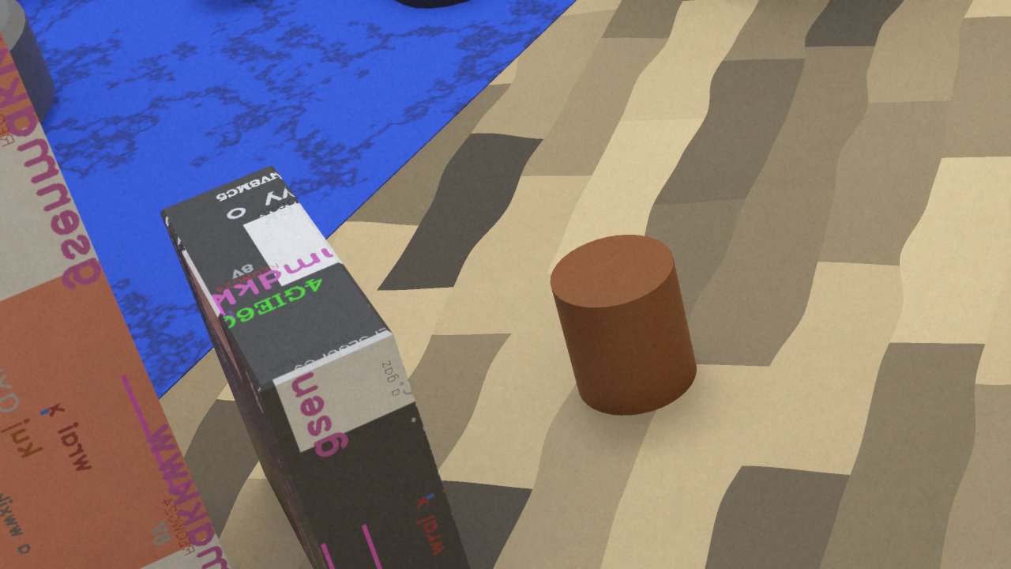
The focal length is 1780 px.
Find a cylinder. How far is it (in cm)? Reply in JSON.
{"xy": [624, 324], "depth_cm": 38.1}
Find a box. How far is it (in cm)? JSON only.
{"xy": [314, 380], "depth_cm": 30.9}
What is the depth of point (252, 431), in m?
0.379
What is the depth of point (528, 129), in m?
0.514
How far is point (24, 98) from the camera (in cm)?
28.5
